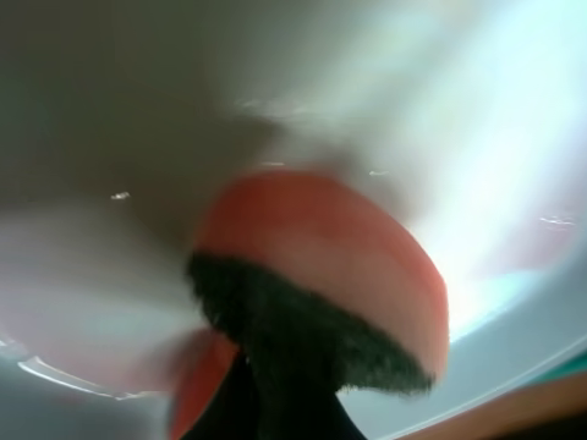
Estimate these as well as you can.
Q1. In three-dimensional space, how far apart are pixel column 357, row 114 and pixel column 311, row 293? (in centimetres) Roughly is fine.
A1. My estimate is 4cm.

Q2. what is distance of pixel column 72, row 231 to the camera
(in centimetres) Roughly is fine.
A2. The camera is 7cm from pixel column 72, row 231.

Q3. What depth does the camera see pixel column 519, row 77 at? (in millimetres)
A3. I'd estimate 77mm.

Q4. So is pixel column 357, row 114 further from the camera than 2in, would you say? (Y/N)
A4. Y

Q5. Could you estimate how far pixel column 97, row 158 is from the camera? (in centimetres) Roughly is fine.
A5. About 7cm.

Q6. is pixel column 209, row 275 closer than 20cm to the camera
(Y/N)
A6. Y

